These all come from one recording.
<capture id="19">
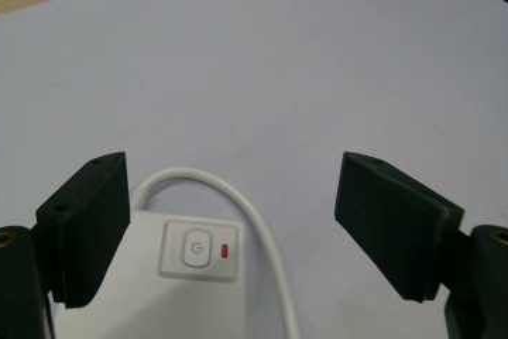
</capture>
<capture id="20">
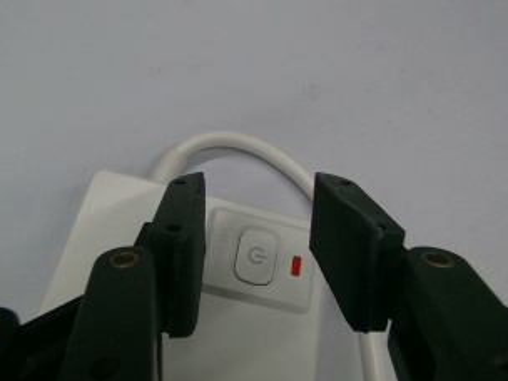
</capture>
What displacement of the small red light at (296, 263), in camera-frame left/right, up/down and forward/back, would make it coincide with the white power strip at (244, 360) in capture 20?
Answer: Left by 0.7 inches, down by 1.1 inches and back by 0.5 inches.
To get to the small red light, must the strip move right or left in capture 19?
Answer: Right.
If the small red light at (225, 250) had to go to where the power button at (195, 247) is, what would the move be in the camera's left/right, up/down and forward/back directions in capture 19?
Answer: Left by 0.6 inches, up by 0.1 inches and forward by 0.0 inches.
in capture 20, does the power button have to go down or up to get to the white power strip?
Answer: Down.
